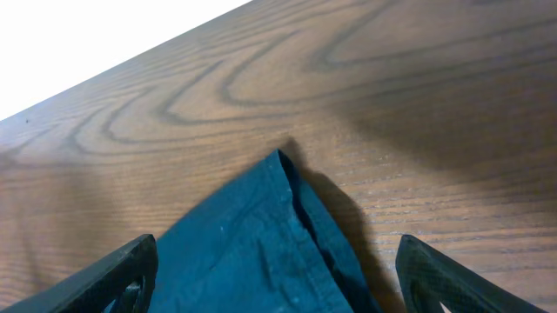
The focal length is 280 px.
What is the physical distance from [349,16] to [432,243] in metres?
0.20

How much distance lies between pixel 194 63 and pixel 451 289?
33.5 cm

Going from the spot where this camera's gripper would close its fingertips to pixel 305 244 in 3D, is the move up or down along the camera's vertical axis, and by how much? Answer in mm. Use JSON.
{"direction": "down", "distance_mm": 36}

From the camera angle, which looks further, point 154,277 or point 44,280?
point 44,280

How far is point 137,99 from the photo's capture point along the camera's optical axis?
373mm

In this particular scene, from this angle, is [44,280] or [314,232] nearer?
[314,232]

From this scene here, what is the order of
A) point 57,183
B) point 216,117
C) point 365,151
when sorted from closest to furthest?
point 365,151 → point 216,117 → point 57,183

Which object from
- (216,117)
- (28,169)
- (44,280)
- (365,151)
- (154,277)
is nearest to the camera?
(154,277)

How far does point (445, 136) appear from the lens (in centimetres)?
19.8

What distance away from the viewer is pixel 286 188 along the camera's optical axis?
9.47 inches

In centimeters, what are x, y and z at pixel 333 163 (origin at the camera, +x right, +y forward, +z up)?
(4.7, 23.2, -0.6)

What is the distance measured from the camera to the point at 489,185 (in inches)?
7.11

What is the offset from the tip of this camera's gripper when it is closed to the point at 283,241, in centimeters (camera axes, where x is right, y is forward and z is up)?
(0.6, 13.8, -3.6)

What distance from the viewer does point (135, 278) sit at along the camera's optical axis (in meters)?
0.07

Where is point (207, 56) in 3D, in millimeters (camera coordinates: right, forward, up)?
(-80, 328, 115)

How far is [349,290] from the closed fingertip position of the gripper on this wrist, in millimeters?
136

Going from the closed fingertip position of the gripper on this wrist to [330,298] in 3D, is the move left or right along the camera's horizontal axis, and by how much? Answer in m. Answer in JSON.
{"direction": "right", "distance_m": 0.040}

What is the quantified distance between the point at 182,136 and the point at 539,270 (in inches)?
12.37

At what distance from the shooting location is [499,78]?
0.623ft

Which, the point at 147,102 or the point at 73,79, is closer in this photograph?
the point at 147,102

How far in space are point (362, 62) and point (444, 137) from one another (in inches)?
3.56

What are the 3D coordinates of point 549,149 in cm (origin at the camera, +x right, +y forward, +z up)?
(16.7, 17.1, 0.4)

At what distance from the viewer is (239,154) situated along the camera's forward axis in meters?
0.28

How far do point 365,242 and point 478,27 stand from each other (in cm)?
17.7

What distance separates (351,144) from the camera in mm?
228

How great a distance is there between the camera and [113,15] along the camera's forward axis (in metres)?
0.33

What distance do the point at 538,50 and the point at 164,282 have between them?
0.36 metres
